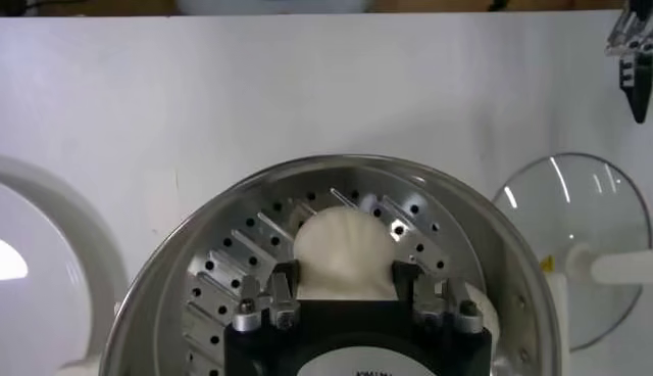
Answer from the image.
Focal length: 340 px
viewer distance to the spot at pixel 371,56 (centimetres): 42
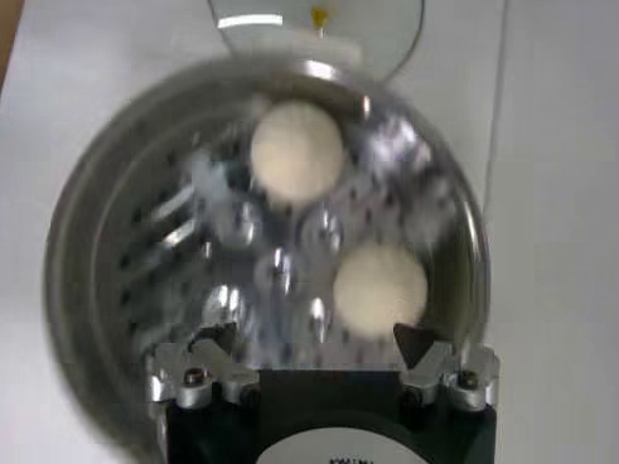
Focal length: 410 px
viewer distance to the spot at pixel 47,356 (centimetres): 43
